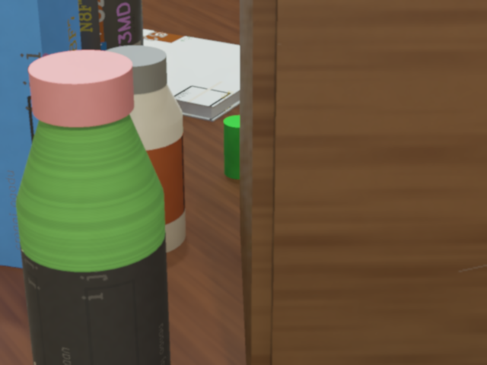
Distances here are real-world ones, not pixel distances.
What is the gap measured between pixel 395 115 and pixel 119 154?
80mm

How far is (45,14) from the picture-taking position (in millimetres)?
402

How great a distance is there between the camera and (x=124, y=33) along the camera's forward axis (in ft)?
1.777

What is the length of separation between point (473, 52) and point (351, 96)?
35 millimetres

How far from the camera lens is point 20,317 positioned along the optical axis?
1.372 ft

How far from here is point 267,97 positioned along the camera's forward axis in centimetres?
27.7

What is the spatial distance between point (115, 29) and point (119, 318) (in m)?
0.269

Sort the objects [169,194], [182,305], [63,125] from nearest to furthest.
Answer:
[63,125] < [182,305] < [169,194]

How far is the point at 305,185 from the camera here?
285 mm

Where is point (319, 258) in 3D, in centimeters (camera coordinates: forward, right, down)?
(29.6, 2.3, 2.3)

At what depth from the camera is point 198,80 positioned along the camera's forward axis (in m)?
0.655

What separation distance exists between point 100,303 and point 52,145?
0.050m

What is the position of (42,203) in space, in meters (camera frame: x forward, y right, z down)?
(0.288, -0.059, 0.006)

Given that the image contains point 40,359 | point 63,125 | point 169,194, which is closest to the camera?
point 63,125

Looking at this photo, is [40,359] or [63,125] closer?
[63,125]

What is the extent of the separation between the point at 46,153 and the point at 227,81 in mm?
374

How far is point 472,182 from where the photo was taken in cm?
28.6

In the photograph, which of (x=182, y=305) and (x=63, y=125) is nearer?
(x=63, y=125)

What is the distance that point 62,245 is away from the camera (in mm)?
288

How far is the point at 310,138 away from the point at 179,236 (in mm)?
203

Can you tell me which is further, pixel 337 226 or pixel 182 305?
pixel 182 305

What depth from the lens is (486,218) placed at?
292 millimetres

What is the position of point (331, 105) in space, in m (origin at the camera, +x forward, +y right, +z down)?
(0.275, 0.025, -0.022)
